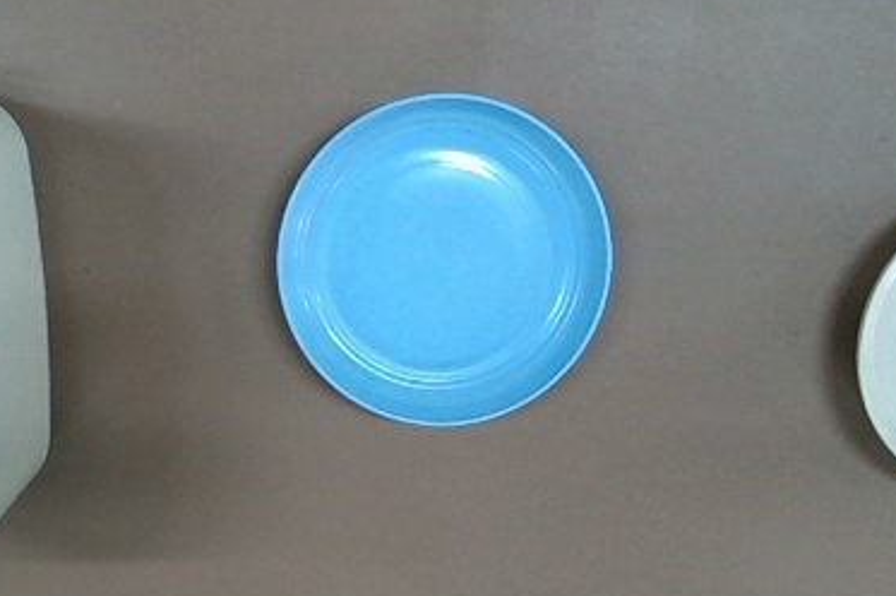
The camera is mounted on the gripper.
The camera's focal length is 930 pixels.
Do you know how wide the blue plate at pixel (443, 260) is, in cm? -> 20.0cm
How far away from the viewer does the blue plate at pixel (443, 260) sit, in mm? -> 566mm
